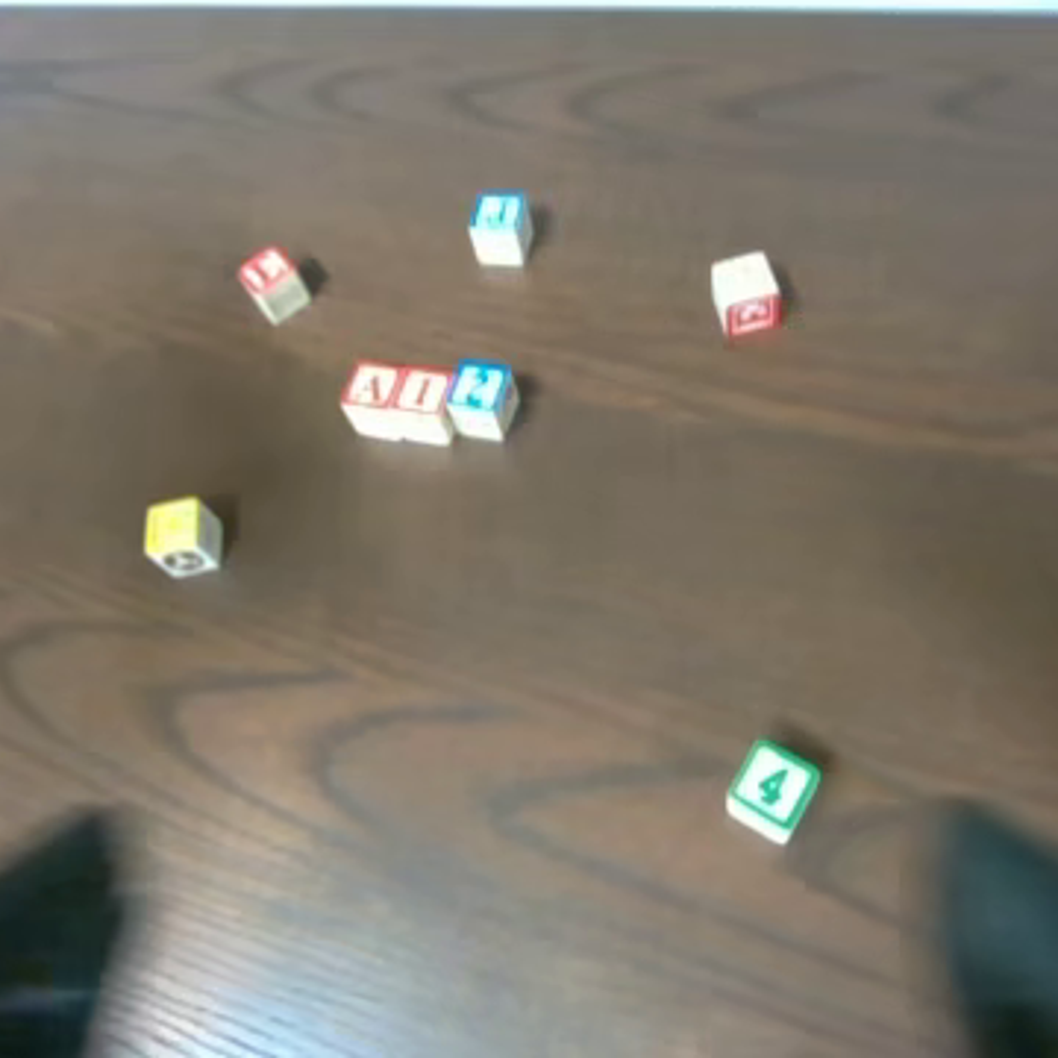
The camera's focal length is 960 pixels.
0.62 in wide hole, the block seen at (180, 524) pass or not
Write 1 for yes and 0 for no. 0
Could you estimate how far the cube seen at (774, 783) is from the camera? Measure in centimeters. 39.8 cm
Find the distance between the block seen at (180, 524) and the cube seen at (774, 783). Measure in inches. 13.0 in
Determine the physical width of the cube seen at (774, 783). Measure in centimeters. 2.9 cm
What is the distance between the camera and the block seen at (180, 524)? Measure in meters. 0.517 m
